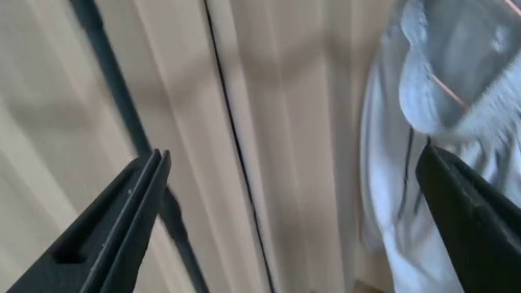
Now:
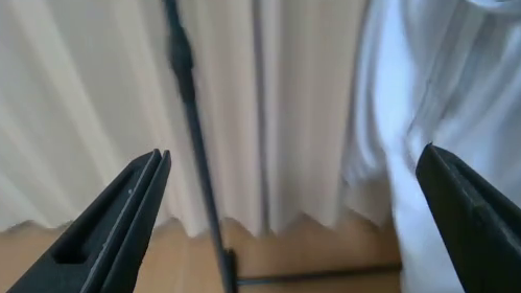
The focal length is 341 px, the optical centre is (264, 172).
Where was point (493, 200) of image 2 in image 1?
on the gripper
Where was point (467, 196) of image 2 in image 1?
on the gripper
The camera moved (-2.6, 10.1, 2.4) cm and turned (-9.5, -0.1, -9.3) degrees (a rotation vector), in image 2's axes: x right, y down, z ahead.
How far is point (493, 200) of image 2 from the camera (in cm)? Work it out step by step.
Same point in image 1: it moves with the camera, so can't triangulate
Estimated depth ~ 10.7 cm
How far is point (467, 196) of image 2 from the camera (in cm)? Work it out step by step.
Same point in image 1: it moves with the camera, so can't triangulate
Estimated depth ~ 10.8 cm
